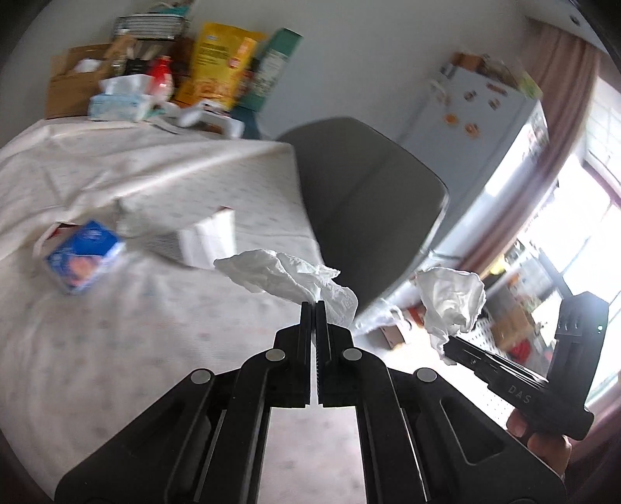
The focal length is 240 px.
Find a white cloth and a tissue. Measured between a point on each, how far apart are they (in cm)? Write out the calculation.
White cloth: pixel (182, 324), depth ≈ 16.7 cm
Tissue: pixel (283, 275), depth ≈ 12.8 cm
Difference in the image plane ≈ 10.2 cm
Depth difference = 16.7 − 12.8 = 3.9 cm
Distance = √(difference in the image plane² + depth difference²) = √(10.2² + 3.9²) = 10.9 cm
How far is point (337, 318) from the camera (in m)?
0.123
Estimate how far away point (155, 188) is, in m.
0.259
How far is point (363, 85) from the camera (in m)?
0.863
